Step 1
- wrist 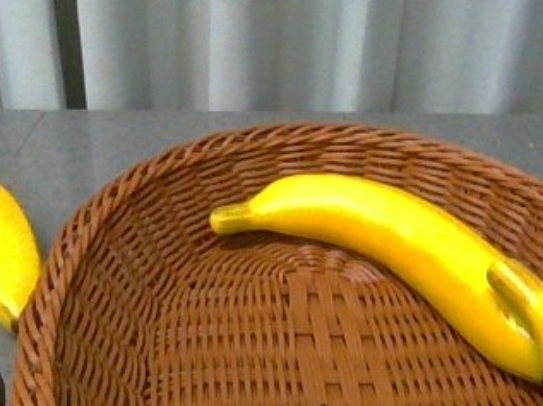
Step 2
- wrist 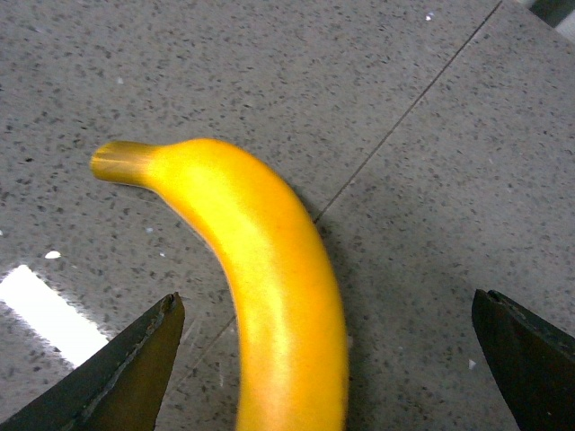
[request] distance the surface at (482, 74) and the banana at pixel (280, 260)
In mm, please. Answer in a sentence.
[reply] The estimated distance from the banana at pixel (280, 260) to the surface at (482, 74) is 159 mm.
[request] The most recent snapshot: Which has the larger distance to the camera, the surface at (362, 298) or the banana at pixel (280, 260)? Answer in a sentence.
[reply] Measured from the camera, the farther of the surface at (362, 298) and the banana at pixel (280, 260) is the surface at (362, 298).
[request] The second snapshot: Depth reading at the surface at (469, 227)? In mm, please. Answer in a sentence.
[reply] The surface at (469, 227) sits 168 mm from the camera.
